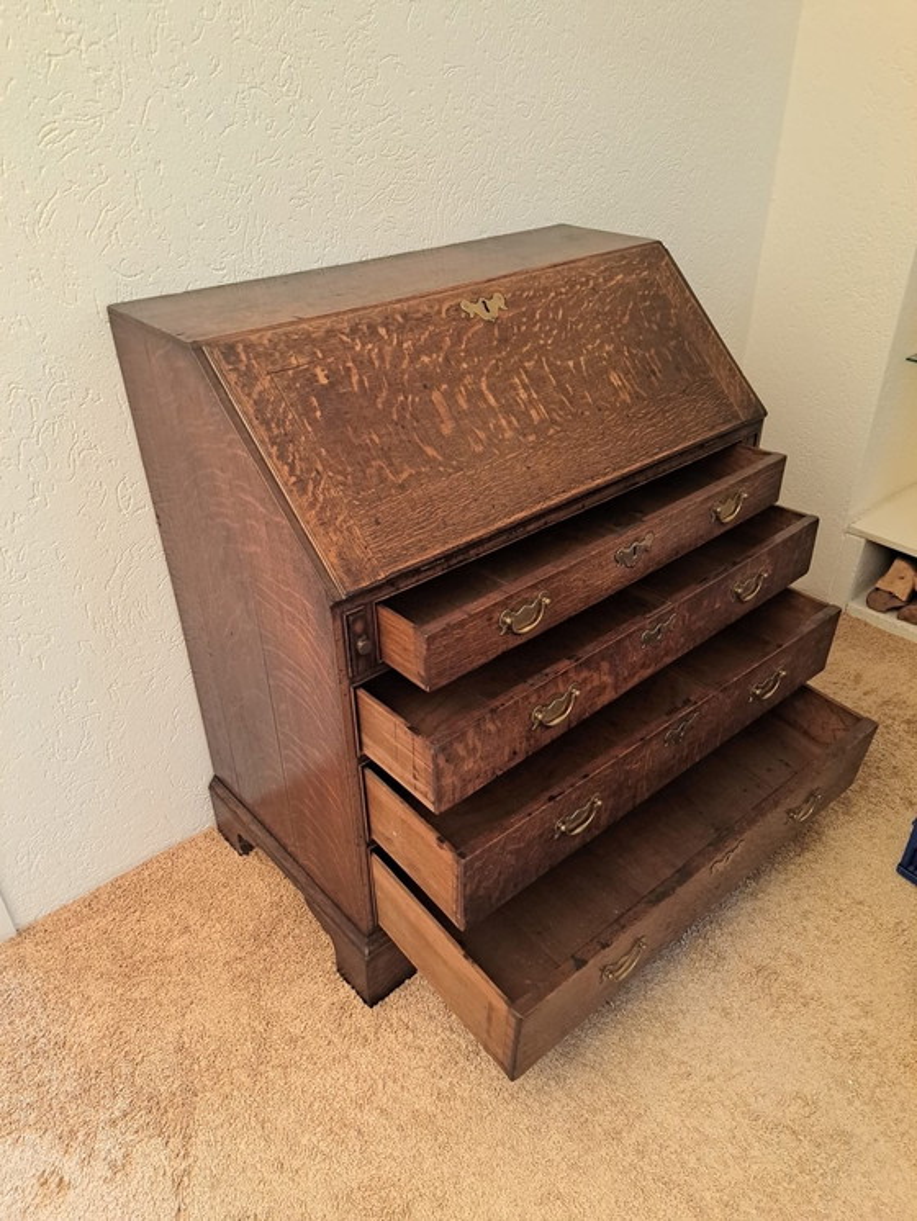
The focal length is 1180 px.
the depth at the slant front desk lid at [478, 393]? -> 183.7 cm
